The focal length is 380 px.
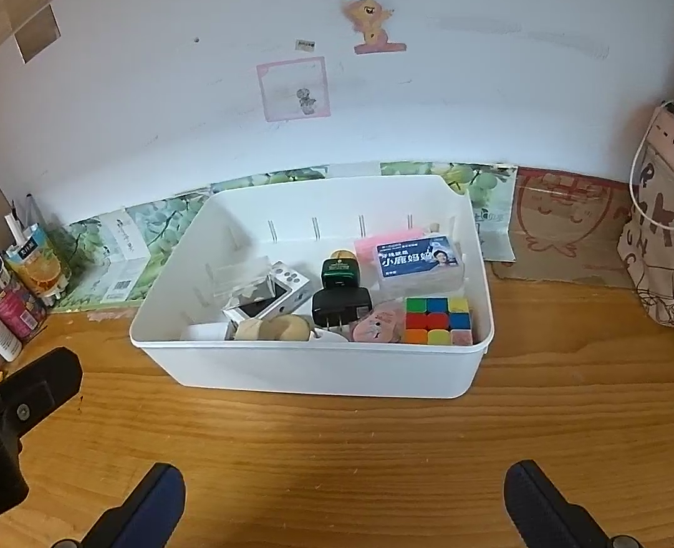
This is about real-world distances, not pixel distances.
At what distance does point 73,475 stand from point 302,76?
475mm

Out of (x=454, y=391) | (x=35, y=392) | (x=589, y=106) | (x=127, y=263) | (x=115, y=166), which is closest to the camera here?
(x=35, y=392)

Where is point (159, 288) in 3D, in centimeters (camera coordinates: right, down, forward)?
(-17.6, 0.8, 35.5)

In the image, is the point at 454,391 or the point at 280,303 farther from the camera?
the point at 280,303

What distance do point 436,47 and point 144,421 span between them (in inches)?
18.27

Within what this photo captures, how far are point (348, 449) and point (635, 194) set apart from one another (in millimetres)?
428

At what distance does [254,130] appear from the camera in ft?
1.335

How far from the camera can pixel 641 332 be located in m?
0.315

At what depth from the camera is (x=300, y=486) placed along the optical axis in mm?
266

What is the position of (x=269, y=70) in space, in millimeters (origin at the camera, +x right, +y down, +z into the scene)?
(-69, -215, 357)

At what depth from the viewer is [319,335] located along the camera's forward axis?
1.160ft

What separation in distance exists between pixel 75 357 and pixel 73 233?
0.551m

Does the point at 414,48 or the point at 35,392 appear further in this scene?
the point at 414,48

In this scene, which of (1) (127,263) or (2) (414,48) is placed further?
(1) (127,263)

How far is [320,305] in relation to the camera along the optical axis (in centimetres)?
37.7

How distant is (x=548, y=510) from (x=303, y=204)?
0.426 metres

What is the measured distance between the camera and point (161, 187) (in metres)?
0.467

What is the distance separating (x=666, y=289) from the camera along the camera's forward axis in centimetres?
29.5

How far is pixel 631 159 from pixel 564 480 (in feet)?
1.186

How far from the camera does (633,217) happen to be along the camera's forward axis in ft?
1.166

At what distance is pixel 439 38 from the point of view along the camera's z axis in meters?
0.312

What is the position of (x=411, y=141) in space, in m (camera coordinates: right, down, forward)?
(0.077, -0.145, 0.394)

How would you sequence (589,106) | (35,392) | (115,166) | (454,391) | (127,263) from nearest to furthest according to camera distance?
(35,392) < (454,391) < (589,106) < (115,166) < (127,263)
